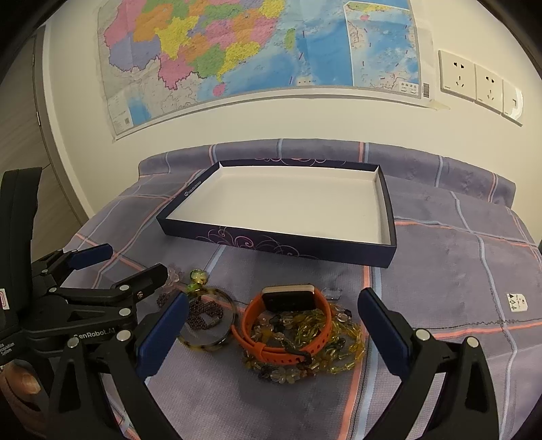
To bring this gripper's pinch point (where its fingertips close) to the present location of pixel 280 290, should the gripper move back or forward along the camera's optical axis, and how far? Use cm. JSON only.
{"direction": "forward", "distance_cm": 2.6}

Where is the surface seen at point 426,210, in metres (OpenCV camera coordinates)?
(0.221, -0.034, 0.236)

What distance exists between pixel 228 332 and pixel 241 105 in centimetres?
42.5

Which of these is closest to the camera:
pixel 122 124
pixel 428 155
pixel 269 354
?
pixel 269 354

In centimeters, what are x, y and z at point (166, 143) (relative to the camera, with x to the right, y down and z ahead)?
(-31.0, -26.5, 50.7)

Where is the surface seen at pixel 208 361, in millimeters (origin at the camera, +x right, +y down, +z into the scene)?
(-52, 103, 140)

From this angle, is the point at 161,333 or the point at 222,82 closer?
the point at 161,333

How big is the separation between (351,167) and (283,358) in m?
0.297

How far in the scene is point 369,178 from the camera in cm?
30.7

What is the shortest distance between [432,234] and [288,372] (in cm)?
22.6

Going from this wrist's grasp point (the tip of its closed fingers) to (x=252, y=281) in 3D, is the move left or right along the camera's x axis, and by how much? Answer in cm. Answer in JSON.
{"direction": "left", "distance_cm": 2.0}

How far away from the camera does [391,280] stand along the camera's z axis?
0.173 m

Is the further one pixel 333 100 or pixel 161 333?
pixel 333 100

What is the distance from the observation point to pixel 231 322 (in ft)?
0.542

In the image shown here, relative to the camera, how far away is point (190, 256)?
0.239 metres

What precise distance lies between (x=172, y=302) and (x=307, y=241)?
13.7 cm

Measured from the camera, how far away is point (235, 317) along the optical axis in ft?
0.553

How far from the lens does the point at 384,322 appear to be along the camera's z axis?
0.075 m

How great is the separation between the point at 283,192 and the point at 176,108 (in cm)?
38.7

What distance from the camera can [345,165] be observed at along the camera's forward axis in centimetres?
31.1

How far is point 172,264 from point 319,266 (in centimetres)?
17.1

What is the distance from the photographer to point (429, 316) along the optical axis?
13.4 cm

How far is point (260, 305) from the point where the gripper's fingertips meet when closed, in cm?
3.8

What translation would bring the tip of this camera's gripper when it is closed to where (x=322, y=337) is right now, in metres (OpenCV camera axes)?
(0.031, 0.030, -0.009)

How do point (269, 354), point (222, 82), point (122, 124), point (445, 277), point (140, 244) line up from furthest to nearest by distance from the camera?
point (122, 124)
point (222, 82)
point (140, 244)
point (445, 277)
point (269, 354)

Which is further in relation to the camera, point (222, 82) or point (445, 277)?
point (222, 82)
